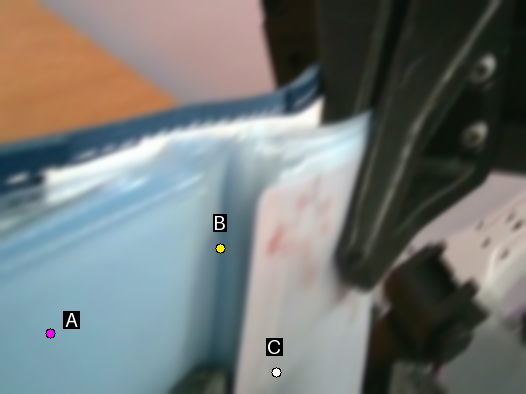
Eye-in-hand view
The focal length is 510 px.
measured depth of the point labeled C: 9.5 centimeters
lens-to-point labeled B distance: 7.9 centimeters
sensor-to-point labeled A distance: 5.9 centimeters
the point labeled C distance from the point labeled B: 3.1 centimeters
